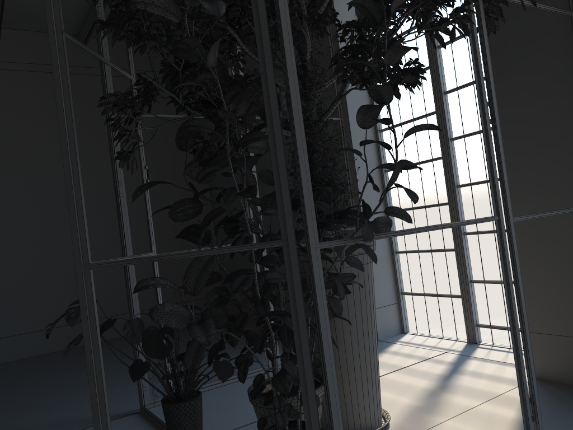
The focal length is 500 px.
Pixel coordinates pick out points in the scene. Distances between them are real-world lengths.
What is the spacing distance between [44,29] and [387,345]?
6.03 metres

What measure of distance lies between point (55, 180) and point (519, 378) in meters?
6.23

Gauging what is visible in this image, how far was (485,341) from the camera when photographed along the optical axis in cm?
431

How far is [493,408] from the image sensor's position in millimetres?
2942

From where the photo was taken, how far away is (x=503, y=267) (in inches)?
91.7

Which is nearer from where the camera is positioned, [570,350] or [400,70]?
[400,70]

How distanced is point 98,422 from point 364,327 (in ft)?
4.91

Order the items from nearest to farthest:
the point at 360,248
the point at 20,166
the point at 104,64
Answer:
1. the point at 360,248
2. the point at 104,64
3. the point at 20,166

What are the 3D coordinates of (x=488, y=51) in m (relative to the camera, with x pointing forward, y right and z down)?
(2.41, 0.98, -0.79)

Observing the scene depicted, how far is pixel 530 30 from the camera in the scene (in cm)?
315

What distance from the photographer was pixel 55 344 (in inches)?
258

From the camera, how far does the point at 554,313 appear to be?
3.19 meters

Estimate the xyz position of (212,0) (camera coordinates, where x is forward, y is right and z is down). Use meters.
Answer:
(1.49, -0.22, -0.65)

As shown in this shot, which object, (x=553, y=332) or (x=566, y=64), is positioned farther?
(x=553, y=332)

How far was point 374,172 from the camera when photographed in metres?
5.10

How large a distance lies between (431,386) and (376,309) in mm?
1530

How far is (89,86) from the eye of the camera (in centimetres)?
709

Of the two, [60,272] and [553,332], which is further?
[60,272]

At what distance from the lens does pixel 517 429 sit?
263cm

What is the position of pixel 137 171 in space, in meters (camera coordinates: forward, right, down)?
(7.34, -2.21, -0.64)

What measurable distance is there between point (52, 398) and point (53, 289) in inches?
100

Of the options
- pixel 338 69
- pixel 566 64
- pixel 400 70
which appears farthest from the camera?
pixel 566 64

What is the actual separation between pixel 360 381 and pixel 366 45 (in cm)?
183
